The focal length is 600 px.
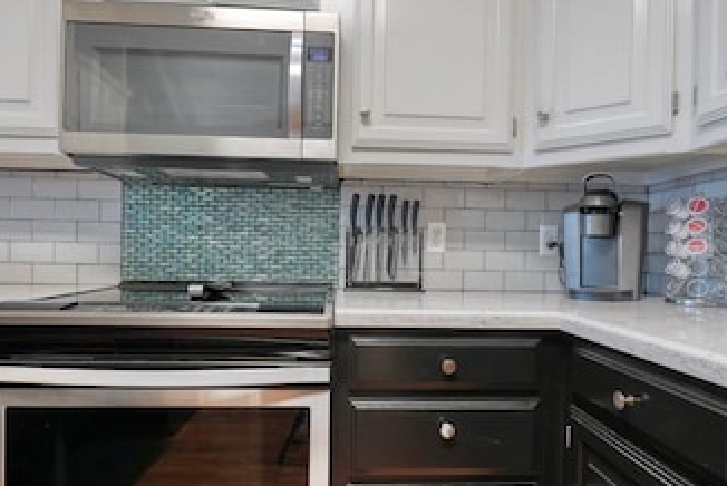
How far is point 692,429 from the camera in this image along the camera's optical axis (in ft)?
3.01

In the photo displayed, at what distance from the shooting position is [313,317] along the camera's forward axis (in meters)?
1.38

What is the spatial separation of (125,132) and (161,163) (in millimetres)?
132

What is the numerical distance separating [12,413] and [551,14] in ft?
5.62

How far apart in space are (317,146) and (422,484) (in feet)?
2.97

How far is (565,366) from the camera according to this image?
1.45 meters

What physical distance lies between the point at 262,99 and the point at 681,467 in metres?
1.27

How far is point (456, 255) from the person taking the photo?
2076mm

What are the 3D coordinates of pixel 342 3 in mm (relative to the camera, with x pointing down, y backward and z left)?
(-683, -1739, 59)

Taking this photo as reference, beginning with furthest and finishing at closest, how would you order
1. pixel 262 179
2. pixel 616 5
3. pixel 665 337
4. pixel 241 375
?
pixel 262 179
pixel 616 5
pixel 241 375
pixel 665 337

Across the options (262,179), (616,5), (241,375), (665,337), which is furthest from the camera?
(262,179)

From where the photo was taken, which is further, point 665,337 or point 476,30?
point 476,30

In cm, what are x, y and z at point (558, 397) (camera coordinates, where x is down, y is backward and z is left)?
(38, -145, -48)

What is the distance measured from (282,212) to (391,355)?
30.7 inches

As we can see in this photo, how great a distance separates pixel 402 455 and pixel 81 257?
1.27 m

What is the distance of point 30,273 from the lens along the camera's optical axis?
6.54ft

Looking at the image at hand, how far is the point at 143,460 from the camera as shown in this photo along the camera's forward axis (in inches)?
53.2

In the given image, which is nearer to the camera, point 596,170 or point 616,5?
point 616,5

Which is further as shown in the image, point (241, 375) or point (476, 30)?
point (476, 30)

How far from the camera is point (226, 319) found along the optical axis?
136 centimetres

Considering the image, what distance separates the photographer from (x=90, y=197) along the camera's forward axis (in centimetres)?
201

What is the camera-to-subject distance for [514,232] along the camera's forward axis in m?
2.10

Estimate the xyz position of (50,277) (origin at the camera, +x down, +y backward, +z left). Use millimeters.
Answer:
(118, -1995, 1041)
